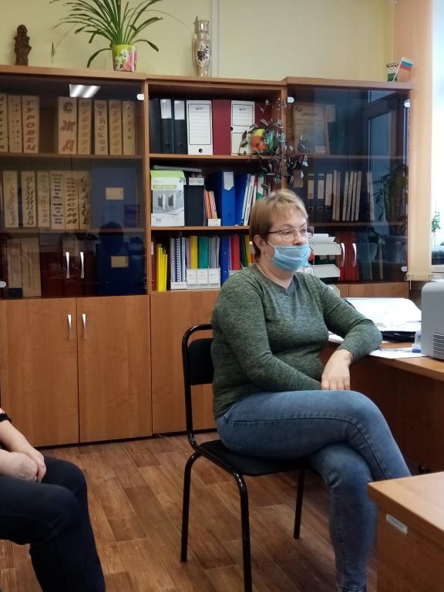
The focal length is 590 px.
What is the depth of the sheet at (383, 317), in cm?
206.0
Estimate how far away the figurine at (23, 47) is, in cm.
315.1
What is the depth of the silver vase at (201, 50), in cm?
344.4
